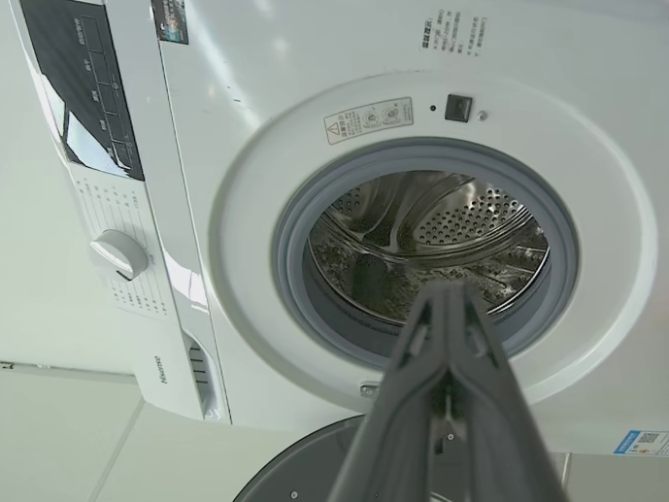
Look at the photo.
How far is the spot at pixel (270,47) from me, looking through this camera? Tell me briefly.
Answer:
Around 40 cm.
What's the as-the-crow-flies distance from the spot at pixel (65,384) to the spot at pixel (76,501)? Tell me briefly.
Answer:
I get 43 cm.
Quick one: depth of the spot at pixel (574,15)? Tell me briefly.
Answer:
Estimated at 34 cm.
